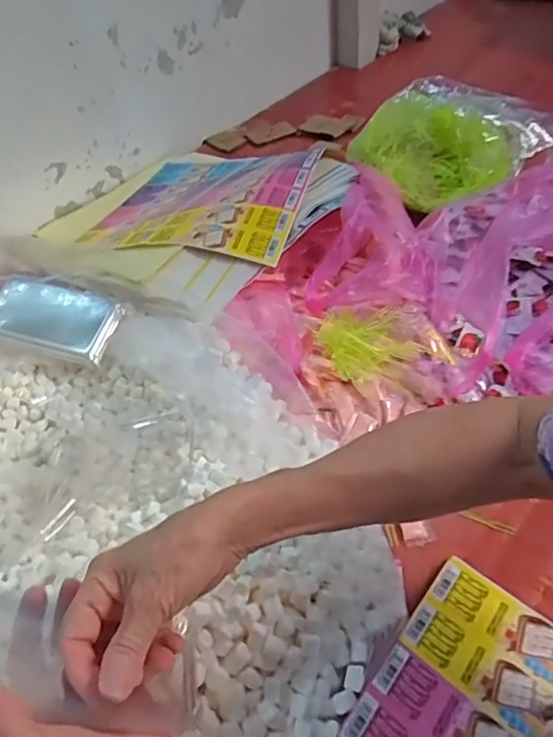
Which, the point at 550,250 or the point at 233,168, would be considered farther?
the point at 233,168

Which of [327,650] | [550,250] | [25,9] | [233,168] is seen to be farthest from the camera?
[233,168]

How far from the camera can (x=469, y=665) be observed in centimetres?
40.7

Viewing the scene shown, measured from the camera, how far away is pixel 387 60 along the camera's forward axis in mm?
1318

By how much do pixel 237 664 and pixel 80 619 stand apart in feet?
0.44

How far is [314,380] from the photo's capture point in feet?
1.81

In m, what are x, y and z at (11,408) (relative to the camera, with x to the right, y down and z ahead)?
(-0.287, 0.042, 0.593)

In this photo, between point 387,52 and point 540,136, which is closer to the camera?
point 540,136

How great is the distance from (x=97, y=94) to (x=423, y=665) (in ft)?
2.88

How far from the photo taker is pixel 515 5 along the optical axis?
157.1 cm

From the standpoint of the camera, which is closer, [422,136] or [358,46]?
[422,136]

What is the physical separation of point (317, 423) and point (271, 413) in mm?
46

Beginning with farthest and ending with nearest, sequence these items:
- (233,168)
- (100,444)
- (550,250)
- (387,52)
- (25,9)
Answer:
(387,52) > (233,168) > (25,9) > (550,250) > (100,444)

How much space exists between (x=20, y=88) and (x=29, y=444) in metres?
0.53

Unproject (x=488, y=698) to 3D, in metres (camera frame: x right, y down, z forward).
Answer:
(0.145, 0.225, 0.395)

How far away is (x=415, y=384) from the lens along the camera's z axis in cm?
55.7

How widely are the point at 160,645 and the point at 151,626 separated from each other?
32 millimetres

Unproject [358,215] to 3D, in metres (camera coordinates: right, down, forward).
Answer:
(0.095, -0.180, 0.634)

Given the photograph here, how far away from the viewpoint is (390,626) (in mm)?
425

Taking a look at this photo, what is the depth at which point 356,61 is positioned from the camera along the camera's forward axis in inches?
59.01

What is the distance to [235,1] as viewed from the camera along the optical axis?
39.74 inches

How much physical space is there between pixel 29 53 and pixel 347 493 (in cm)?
77.4

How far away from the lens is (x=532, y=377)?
21.91 inches
